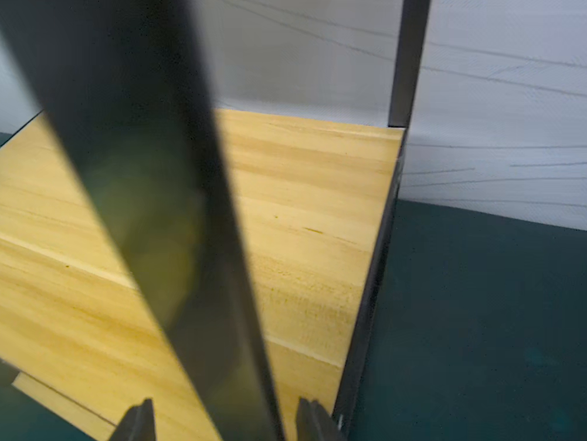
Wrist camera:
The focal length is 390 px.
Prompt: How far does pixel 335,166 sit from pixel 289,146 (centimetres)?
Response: Looks like 3.3cm.

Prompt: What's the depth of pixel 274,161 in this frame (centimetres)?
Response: It's roughly 24.7cm from the lens.

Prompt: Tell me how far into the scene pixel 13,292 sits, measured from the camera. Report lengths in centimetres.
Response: The camera is 19.2cm from pixel 13,292.

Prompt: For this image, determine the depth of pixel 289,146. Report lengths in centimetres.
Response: 25.4cm or so.

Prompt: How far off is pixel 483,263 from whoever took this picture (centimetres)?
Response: 41.5cm.

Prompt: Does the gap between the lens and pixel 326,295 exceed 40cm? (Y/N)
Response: N

